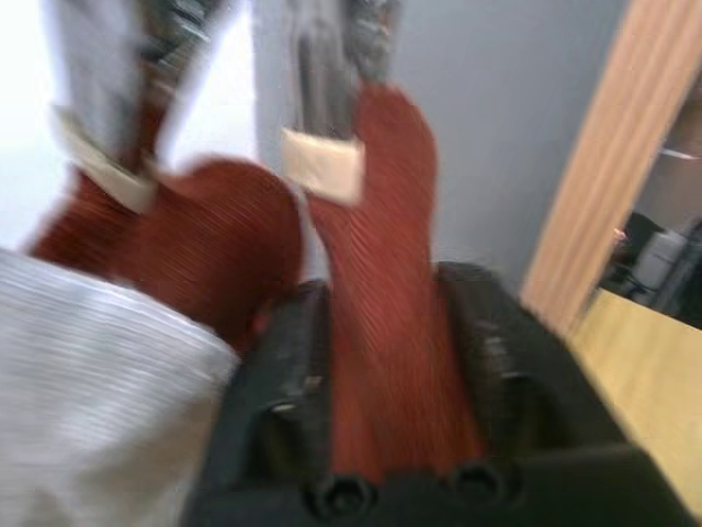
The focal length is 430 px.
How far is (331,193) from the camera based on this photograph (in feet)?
0.268

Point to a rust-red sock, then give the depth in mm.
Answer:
[380,273], 79 mm

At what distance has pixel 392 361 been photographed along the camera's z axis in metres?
0.077

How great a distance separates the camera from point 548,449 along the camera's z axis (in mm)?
66

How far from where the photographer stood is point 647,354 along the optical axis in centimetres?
33.3

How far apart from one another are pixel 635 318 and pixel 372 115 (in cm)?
37.7

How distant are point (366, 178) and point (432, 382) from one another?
0.039 metres

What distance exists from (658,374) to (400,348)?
328mm

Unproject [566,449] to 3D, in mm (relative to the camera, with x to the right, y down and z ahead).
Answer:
(33, 28, 66)

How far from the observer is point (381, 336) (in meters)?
0.078

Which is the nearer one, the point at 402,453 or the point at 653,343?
the point at 402,453

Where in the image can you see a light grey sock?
[98, 361]

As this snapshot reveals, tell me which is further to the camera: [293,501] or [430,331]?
[430,331]

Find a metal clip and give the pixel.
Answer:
(329, 66)

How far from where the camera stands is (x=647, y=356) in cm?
33.0

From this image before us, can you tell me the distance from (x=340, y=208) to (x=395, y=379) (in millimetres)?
33

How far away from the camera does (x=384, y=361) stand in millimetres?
78

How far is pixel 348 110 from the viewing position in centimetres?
7.8

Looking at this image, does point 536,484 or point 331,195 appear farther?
point 331,195

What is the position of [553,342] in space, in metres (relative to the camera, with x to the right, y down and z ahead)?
(0.033, 0.013, 0.071)
